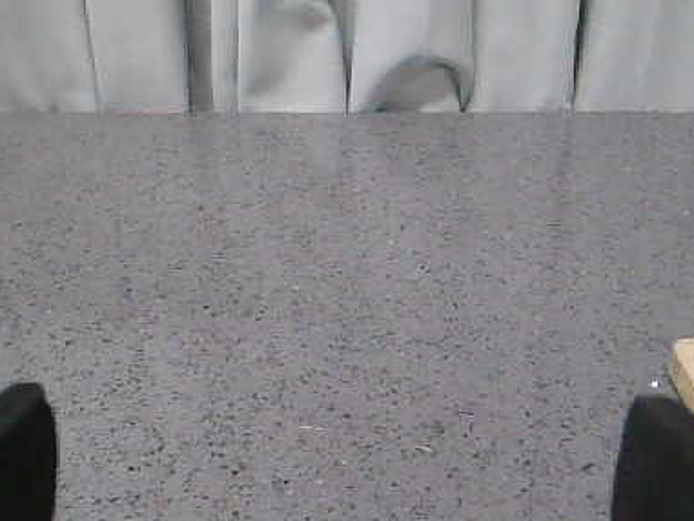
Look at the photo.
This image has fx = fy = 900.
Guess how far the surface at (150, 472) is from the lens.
around 15.2 in
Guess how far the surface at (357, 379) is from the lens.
around 17.2 in
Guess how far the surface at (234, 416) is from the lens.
around 16.4 in
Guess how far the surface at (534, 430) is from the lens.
around 16.0 in
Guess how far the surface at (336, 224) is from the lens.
around 22.2 in
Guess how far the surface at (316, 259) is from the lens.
around 20.8 in
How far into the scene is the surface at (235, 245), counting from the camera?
around 21.4 in
